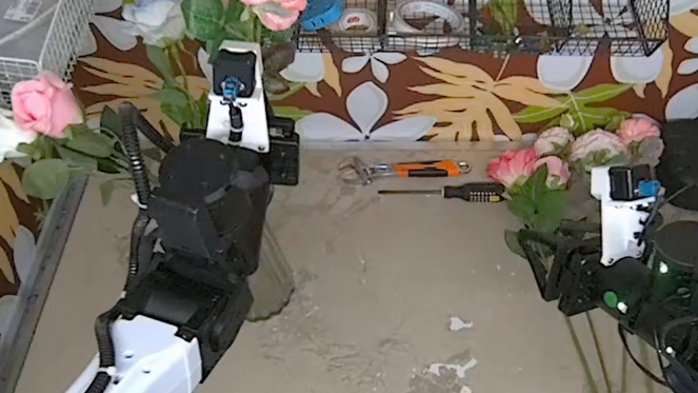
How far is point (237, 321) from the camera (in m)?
0.60
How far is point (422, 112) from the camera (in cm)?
123.6
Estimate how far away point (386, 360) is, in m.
1.00
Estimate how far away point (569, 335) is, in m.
1.02
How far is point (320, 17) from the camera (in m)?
0.96
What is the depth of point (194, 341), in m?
0.56
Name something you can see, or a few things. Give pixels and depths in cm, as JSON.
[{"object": "single pink rose stem", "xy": [554, 144], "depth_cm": 117.4}, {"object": "black zip case", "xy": [691, 156], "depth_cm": 114.2}, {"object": "orange black adjustable wrench", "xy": [358, 170], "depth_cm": 118.2}, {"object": "black yellow screwdriver", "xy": [493, 192], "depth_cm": 114.3}]
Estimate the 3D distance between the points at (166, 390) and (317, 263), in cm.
56.5
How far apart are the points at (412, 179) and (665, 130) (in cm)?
39.3
